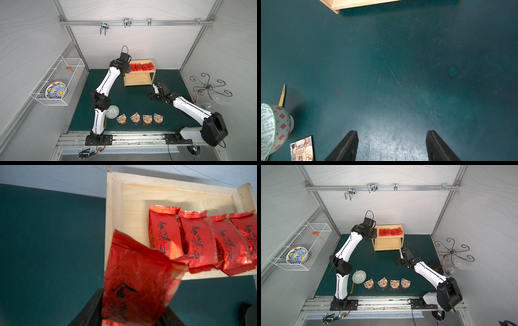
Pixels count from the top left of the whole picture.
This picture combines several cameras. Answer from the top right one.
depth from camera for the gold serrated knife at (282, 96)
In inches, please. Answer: 13.5 in
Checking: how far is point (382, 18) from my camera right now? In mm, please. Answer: 257 mm
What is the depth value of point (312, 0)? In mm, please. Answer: 353 mm
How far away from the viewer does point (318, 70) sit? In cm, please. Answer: 30.6 cm
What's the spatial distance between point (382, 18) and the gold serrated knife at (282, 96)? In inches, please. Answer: 14.4 in
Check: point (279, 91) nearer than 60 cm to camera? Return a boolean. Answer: true
